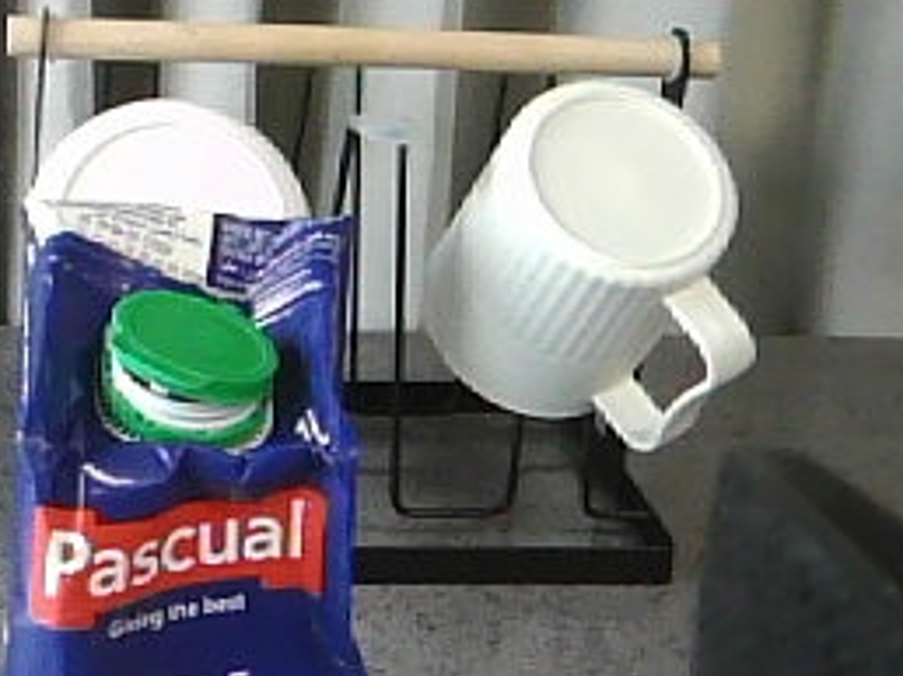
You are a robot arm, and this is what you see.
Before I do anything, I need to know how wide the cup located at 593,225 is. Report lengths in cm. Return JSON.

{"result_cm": 9.8}

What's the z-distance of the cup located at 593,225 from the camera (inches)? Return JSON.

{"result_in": 20.9}

